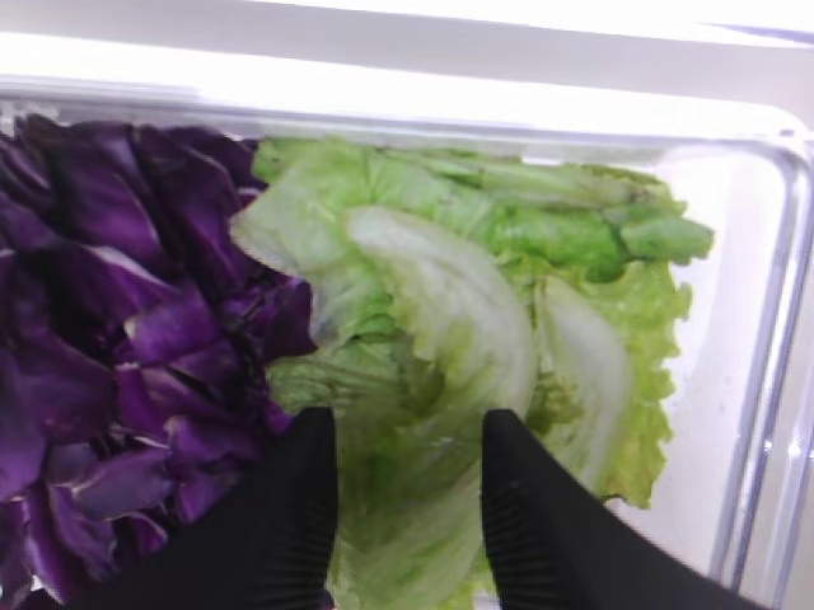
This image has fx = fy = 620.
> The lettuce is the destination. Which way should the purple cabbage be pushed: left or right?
Right
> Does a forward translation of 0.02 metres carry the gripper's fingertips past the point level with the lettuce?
Yep
